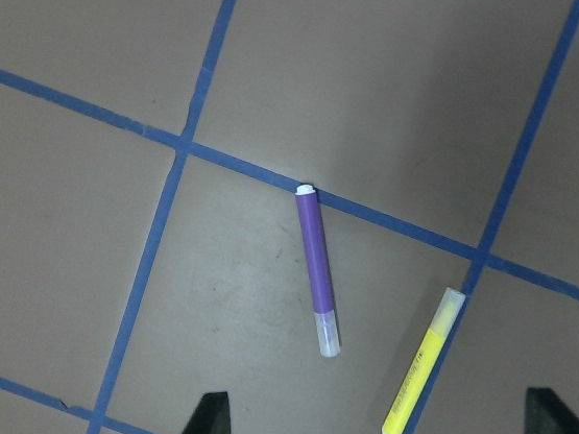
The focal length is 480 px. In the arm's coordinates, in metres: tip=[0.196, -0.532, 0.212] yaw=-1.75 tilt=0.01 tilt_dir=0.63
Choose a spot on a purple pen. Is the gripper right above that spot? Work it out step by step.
Purple pen: at (307, 198)
Spot straight below the gripper: (356, 270)
Error right in the image: about -0.036 m
Error up in the image: about 0.058 m
Image right, in the arm's axes = (cos(yaw), sin(yaw)) = (cos(-1.75), sin(-1.75)) = (-0.178, -0.984)
Image up, in the arm's axes = (-sin(yaw), cos(yaw)) = (0.984, -0.178)
Move = error right * image right + error up * image up = -0.036 * (-0.178, -0.984) + 0.058 * (0.984, -0.178) = (0.063, 0.025) m
New position = tip + move = (0.196, -0.532) + (0.063, 0.025) = (0.259, -0.507) m
Length of the move = sqrt(0.063^2 + 0.025^2) = 0.068 m
Lined up (within 0.02 m)? 0.068 >= 0.02, so no
